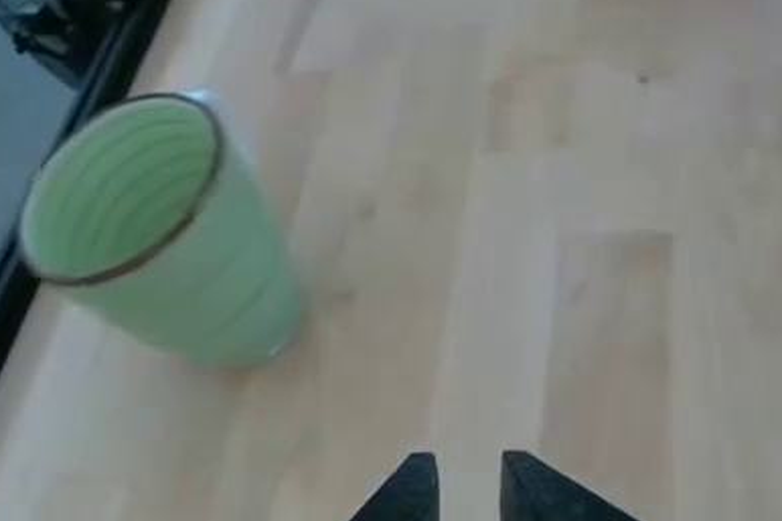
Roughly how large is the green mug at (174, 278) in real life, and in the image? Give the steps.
Real span: about 11.3 cm
Opposite edges: (83, 126), (227, 366)
Apparent span = sqrt((227 - 83)^2 + (366 - 126)^2) = 280 px
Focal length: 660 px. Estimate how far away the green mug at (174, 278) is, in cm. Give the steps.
Distance = focal length * real span / apparent span = 660 * 11.3 / 280 = 26.6 cm
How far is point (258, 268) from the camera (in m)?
0.258
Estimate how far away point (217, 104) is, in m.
0.414
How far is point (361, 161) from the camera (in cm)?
35.6
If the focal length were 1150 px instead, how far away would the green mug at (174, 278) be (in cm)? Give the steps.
Distance = focal length * real span / apparent span = 1150 * 11.3 / 280 = 46.4 cm
